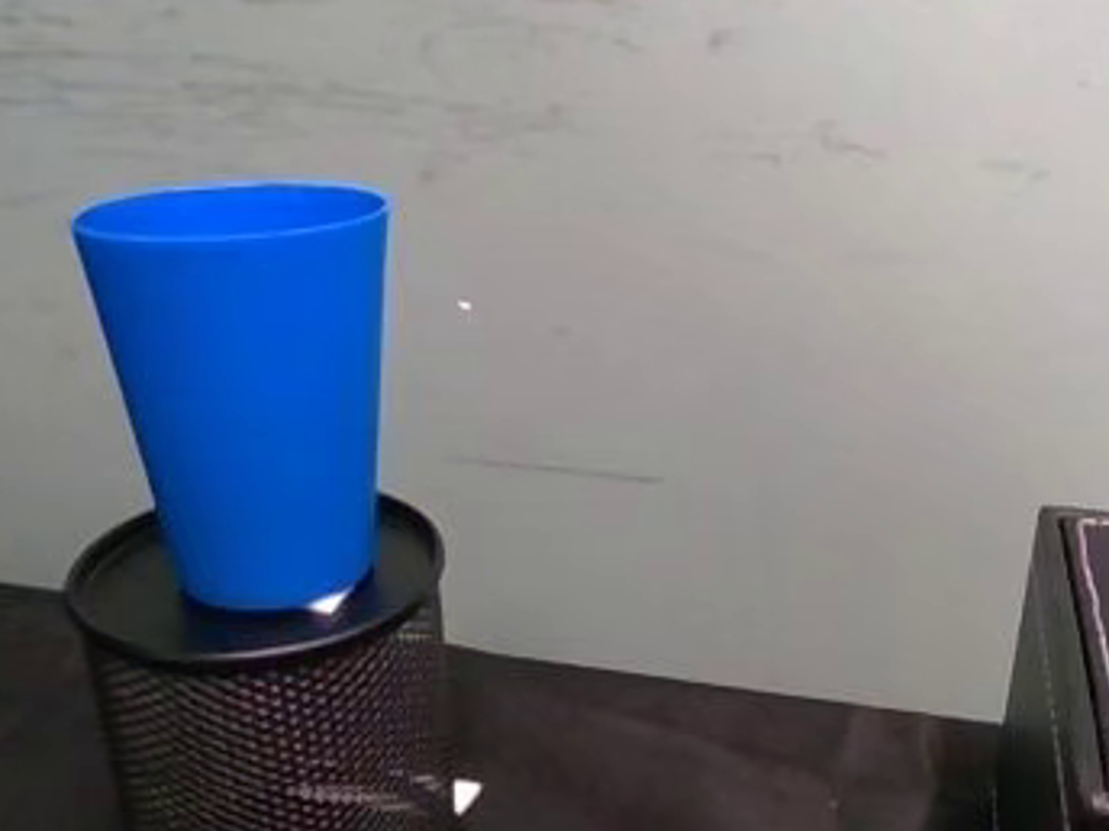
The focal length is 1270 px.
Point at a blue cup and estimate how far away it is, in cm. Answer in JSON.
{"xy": [240, 294], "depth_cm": 23.3}
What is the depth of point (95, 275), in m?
0.241
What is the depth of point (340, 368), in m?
0.249
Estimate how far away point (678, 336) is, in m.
0.650
